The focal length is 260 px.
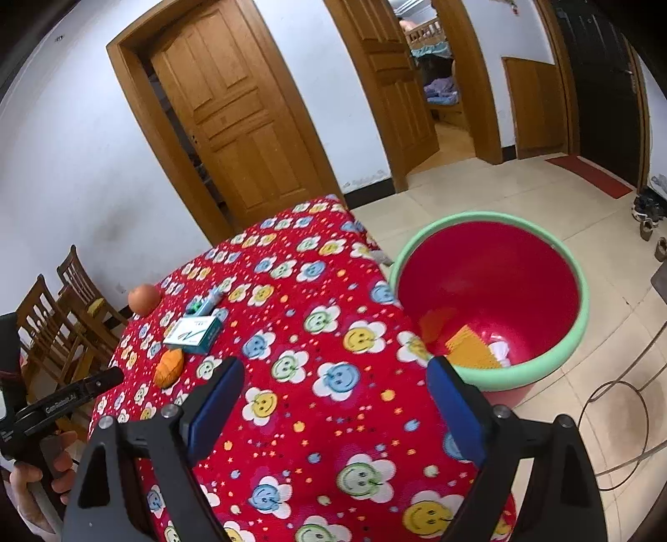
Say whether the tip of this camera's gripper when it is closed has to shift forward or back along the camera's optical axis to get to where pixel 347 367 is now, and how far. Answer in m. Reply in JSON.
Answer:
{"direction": "forward", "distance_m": 0.076}

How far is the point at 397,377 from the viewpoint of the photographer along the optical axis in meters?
0.181

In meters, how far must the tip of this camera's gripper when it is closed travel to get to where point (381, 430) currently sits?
0.074

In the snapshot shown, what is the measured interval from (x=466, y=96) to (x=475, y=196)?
976 millimetres

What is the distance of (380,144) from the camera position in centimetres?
139.7

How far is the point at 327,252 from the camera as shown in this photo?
0.339 m

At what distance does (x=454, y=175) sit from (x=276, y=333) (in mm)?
1840

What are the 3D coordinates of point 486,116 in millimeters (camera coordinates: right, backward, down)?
(1124, -1311, -1282)

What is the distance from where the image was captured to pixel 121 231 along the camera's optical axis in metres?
1.420

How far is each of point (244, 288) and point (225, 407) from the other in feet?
0.925

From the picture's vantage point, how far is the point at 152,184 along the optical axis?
50.35 inches

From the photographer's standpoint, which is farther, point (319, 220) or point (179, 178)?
point (179, 178)

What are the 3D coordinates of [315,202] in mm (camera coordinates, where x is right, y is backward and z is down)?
(-38, -497, -176)

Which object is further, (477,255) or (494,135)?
(494,135)

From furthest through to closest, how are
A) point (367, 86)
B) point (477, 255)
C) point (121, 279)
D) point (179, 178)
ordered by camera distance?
point (121, 279) > point (179, 178) > point (367, 86) > point (477, 255)

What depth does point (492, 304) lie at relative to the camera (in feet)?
1.288

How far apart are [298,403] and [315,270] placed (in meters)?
0.171

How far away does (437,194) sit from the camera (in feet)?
4.796

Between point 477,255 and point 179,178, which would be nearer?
point 477,255

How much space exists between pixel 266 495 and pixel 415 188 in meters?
1.796

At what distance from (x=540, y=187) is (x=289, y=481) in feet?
6.204

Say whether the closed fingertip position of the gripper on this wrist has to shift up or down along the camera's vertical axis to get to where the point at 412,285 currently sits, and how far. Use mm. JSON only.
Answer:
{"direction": "up", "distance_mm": 42}

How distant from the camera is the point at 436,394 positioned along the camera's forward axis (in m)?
0.096

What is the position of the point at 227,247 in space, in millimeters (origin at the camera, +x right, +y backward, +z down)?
(-223, -497, -88)

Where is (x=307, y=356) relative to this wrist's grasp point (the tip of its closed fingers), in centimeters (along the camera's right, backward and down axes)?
(-2.6, -9.9, 2.4)

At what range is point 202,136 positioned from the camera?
1.453m

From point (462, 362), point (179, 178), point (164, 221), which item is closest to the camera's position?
point (462, 362)
